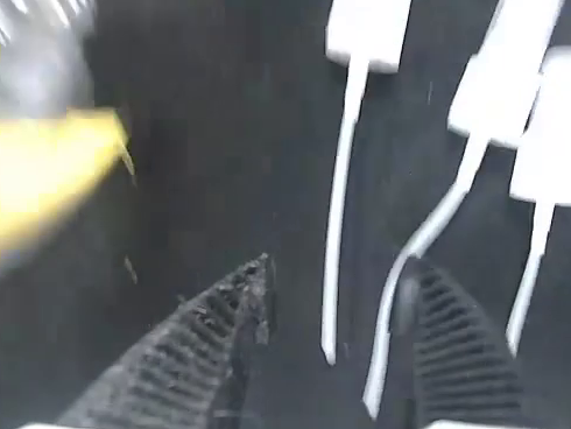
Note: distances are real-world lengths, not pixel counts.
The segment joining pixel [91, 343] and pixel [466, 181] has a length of 145 millimeters.
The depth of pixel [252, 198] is 180 millimeters.
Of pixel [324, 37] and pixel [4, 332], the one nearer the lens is pixel [324, 37].
